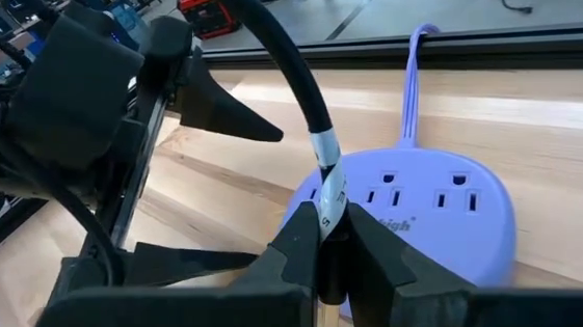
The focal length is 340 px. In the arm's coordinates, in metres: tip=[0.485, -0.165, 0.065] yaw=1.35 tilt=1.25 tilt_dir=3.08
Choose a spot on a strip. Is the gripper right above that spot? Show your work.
Strip: pixel (425, 209)
Spot straight below the gripper: (391, 310)
Error right in the picture ≈ 0.030 m
Error up in the picture ≈ 0.028 m
Picture right, in the arm's axes = (cos(yaw), sin(yaw)) = (cos(1.35), sin(1.35)) = (0.219, 0.976)
Picture up, in the arm's axes = (-sin(yaw), cos(yaw)) = (-0.976, 0.219)
Move = error right × picture right + error up × picture up = 0.030 × (0.219, 0.976) + 0.028 × (-0.976, 0.219) = (-0.021, 0.035) m
New position = tip + move = (0.485, -0.165) + (-0.021, 0.035) = (0.464, -0.130) m
Distance to move = √((-0.021)² + 0.035²) = 0.041 m
Lined up (within 0.02 m)? 0.041 ≥ 0.02, so no
